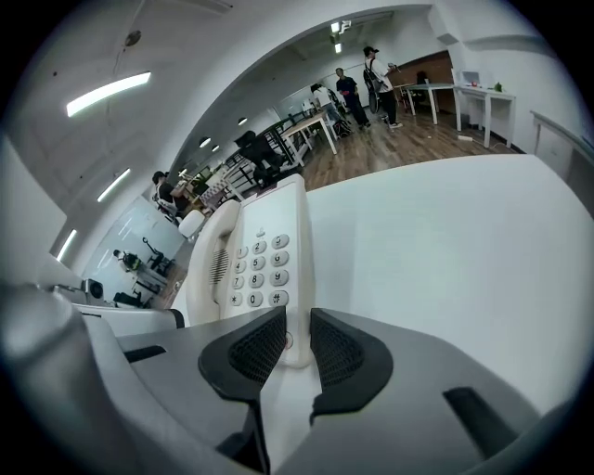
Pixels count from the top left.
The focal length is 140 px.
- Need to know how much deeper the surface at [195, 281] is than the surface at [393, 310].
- 1.7 inches.
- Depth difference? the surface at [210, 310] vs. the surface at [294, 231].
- 0.8 inches.
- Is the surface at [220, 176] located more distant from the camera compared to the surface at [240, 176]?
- No.
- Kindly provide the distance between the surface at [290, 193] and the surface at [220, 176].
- 119.0 inches.
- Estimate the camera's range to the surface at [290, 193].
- 5.4 inches.
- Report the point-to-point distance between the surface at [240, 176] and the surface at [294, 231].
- 156.2 inches.
